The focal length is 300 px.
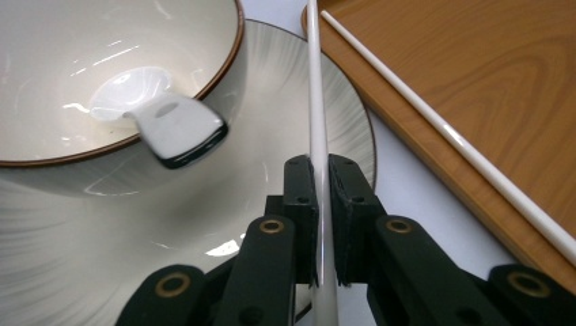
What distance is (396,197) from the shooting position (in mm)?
151

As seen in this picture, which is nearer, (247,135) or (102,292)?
(102,292)

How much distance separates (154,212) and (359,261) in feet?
0.352

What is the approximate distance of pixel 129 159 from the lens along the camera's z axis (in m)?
0.089

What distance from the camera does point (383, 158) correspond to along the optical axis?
16.2 cm

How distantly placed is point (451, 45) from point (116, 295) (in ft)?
0.788

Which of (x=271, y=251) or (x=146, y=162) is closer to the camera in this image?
(x=271, y=251)

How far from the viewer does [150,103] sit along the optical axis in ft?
0.271

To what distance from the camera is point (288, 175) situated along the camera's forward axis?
9.1 cm

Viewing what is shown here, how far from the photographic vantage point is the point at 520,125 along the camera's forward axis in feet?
0.547

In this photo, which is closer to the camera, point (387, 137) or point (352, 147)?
point (352, 147)

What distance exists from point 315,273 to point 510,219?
0.116 m

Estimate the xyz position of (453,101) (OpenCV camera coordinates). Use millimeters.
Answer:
(99, -37, 176)

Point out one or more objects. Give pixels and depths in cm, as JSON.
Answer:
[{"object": "plate", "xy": [299, 87], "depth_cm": 17.0}, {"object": "bowl", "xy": [80, 82], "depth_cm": 14.1}, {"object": "white chopstick", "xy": [317, 102], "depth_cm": 12.8}]

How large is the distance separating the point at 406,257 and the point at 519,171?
135 mm

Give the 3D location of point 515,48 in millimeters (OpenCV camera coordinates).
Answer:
(152, -77, 196)

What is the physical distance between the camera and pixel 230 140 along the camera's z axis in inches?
6.33

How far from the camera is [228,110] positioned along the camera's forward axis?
113 mm
